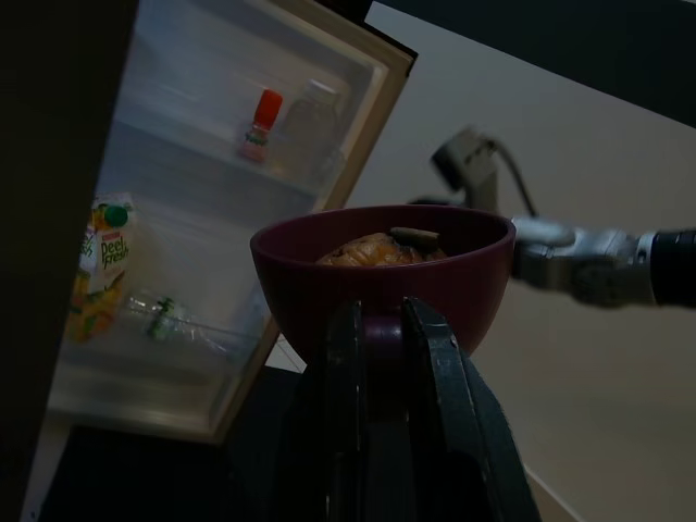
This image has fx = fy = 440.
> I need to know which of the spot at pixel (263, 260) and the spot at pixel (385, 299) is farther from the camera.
the spot at pixel (263, 260)
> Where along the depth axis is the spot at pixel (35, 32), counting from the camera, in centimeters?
16.2 centimetres
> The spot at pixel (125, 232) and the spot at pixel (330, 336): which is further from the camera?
the spot at pixel (125, 232)
